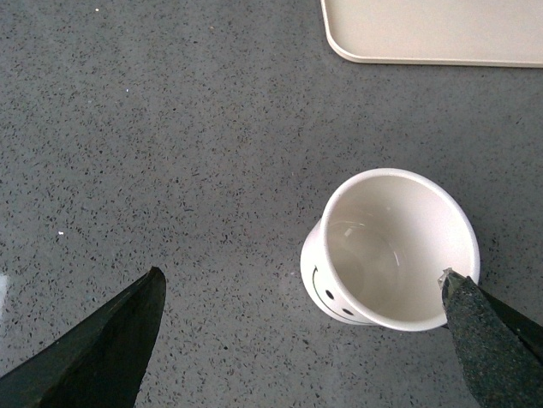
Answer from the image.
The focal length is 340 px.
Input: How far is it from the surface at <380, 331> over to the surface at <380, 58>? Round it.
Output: 10 in
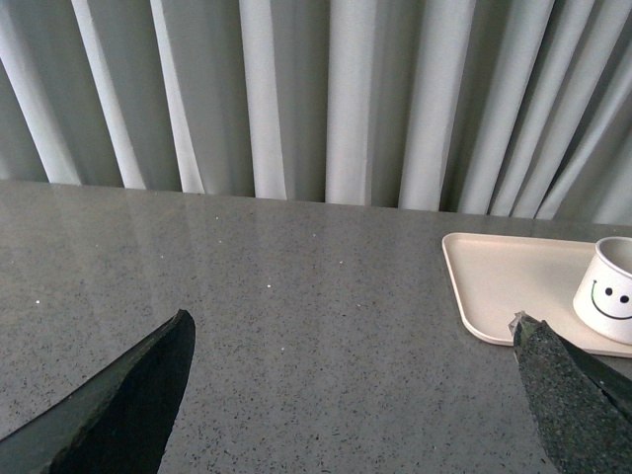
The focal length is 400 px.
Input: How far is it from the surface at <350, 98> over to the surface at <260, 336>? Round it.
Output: 15 in
